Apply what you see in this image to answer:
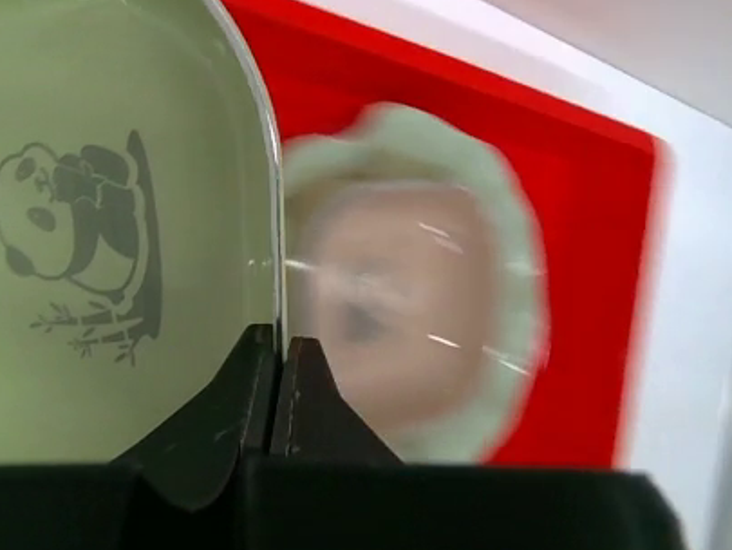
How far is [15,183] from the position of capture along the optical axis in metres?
0.18

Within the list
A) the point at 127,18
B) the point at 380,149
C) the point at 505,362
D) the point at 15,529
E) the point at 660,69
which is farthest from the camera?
the point at 660,69

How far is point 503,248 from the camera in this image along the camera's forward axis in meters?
0.46

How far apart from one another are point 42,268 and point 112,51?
6.1 cm

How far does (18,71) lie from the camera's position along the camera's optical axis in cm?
17.4

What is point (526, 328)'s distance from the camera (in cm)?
46.9

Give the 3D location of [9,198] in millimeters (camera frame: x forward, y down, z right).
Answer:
(183, -21, -96)

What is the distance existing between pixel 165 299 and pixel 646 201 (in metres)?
0.42

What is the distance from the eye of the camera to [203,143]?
17.5 centimetres

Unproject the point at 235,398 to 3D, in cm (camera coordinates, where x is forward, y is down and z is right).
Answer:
(10.1, 1.8, -1.9)

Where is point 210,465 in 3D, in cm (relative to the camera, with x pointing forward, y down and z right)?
(7.6, 2.1, -1.7)

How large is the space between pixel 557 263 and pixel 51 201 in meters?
0.45

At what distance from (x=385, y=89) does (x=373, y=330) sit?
0.14 m

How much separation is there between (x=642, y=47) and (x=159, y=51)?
0.47 m

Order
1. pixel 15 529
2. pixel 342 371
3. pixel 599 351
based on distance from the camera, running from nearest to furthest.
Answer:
pixel 15 529
pixel 342 371
pixel 599 351

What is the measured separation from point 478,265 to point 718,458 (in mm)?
476

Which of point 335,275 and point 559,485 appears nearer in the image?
point 559,485

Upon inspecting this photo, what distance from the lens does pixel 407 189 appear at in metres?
0.40

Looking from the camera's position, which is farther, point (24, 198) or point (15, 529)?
point (24, 198)

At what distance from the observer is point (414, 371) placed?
448 millimetres

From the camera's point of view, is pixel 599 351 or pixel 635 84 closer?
pixel 599 351

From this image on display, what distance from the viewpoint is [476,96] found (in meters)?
0.42

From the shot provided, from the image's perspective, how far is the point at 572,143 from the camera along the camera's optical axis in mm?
505
